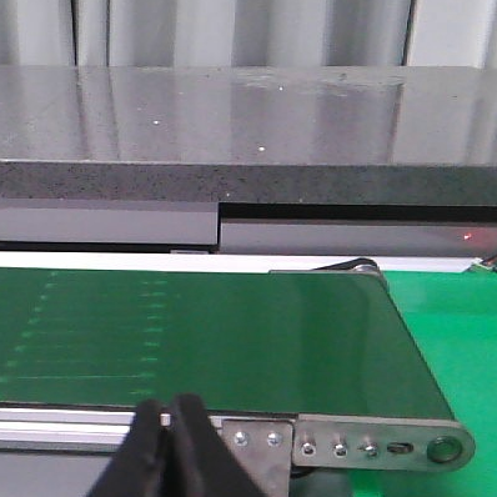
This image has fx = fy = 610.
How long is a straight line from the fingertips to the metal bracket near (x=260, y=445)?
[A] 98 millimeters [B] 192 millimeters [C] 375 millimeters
B
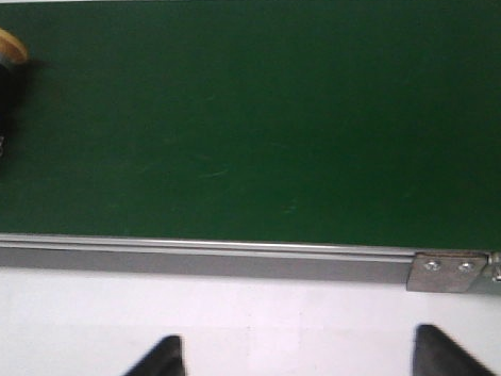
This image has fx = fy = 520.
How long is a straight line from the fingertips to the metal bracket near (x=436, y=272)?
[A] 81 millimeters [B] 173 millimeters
B
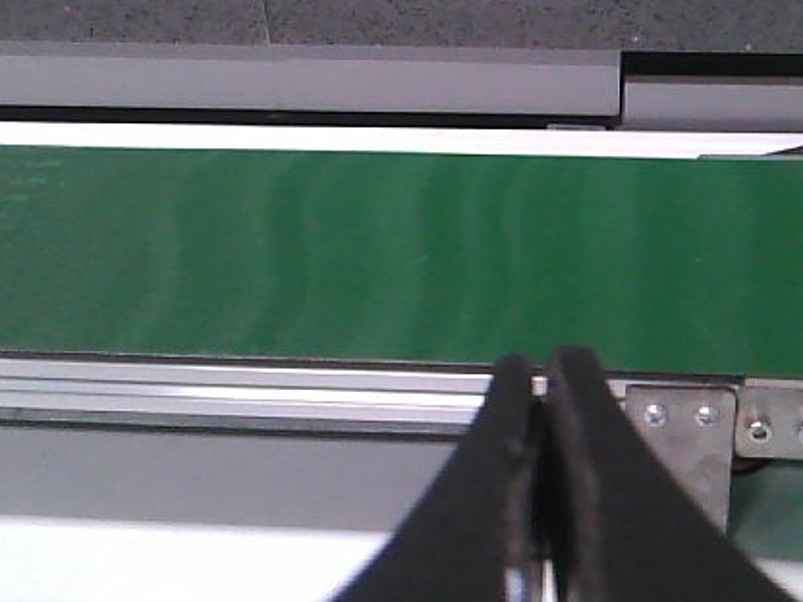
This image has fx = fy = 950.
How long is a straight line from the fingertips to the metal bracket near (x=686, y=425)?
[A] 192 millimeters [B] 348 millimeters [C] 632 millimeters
A
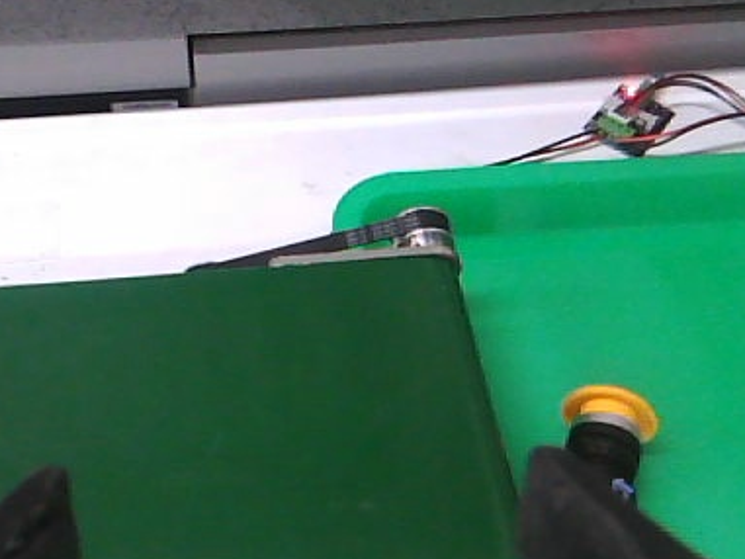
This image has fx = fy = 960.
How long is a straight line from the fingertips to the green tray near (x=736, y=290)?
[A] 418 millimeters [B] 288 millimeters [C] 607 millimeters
A
